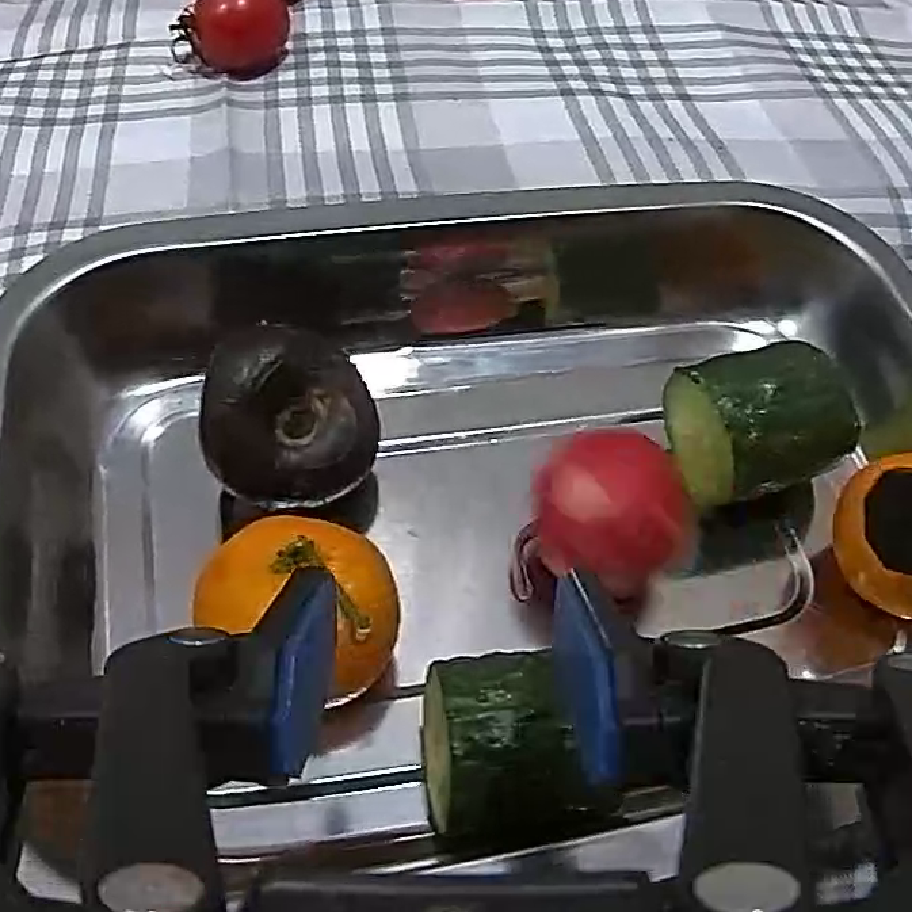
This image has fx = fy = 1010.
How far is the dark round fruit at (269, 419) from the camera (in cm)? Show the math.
True span ≈ 4.2 cm
Opposite edges: (199, 419), (380, 419)
Span in pixels = 380 − 199 = 181 px
Depth = focal length × true span / span in pixels = 1010 × 4.2 / 181 = 23.4 cm
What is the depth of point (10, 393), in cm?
22.0
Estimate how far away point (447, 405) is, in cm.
26.6
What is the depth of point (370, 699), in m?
0.21
